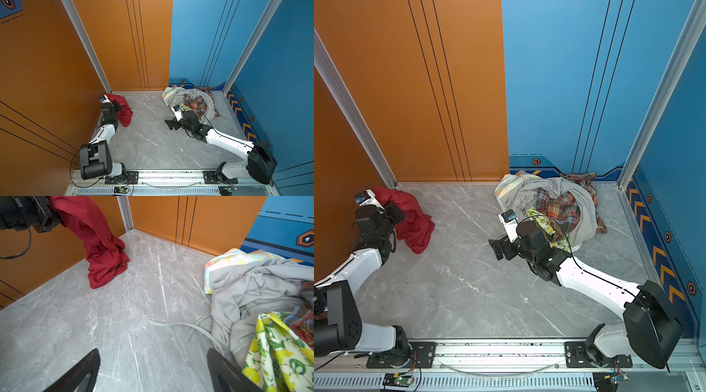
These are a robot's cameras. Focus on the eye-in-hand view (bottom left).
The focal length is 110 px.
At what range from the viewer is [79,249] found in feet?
1.795

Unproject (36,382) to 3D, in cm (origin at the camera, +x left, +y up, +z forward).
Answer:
(27.9, -19.1, 25.0)

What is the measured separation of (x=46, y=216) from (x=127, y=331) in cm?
30.4

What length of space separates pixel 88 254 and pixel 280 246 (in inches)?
24.53

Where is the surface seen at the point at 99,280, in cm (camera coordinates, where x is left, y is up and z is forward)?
(21.4, 4.9, 39.8)

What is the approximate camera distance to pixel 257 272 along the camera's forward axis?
264 mm

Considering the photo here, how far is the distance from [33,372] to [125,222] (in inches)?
28.95

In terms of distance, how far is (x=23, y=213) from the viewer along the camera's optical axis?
20.5 cm

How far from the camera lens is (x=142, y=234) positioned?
614mm

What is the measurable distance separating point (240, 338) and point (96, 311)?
1.257 feet

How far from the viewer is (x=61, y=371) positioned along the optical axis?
259 mm

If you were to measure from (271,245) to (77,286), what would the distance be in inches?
27.05

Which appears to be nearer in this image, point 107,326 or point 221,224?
point 107,326

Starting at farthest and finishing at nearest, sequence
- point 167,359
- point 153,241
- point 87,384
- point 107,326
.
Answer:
point 153,241
point 107,326
point 167,359
point 87,384

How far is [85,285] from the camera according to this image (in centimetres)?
41.7

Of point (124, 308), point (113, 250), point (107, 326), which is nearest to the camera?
point (107, 326)

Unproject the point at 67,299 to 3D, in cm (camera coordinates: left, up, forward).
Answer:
(31.8, -2.0, 38.1)

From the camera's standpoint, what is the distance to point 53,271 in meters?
0.502

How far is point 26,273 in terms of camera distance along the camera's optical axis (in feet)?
1.419

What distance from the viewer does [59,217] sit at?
9.94 inches

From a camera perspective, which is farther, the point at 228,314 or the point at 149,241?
the point at 149,241

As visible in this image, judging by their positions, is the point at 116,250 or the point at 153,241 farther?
the point at 153,241

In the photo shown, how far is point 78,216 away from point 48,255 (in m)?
0.362
